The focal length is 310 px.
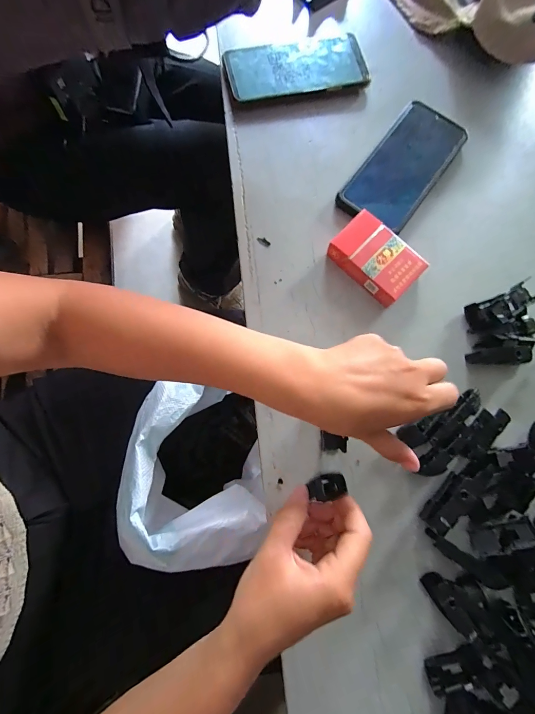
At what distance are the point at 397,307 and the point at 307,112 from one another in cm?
25.5

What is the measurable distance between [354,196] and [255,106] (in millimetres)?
160

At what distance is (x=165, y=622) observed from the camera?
0.382m

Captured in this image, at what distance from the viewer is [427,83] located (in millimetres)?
375

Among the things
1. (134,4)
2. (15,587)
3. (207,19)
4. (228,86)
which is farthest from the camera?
(228,86)

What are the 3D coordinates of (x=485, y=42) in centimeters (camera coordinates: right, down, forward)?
(25.4, -36.6, 35.9)

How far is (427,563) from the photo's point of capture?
0.280 meters

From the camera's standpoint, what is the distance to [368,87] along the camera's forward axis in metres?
0.371

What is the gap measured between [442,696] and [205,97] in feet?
2.630

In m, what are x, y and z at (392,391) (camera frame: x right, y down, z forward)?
(0.087, 0.024, 0.215)

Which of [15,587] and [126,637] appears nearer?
[15,587]

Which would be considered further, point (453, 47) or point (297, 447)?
point (453, 47)

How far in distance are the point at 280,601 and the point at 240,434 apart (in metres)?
0.479

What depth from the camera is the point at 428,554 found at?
28.0 centimetres

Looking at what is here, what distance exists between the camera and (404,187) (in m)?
0.342

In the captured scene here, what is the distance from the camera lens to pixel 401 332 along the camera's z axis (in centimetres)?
32.5

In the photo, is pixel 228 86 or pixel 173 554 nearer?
pixel 173 554

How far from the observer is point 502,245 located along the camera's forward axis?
349 mm

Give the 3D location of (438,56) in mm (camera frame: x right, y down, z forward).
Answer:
(215, -378, 389)

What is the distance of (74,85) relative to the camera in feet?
1.439

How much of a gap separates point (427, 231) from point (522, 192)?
0.495 ft

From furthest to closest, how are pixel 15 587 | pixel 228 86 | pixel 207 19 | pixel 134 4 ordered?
pixel 228 86, pixel 15 587, pixel 207 19, pixel 134 4

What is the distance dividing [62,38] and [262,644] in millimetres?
399
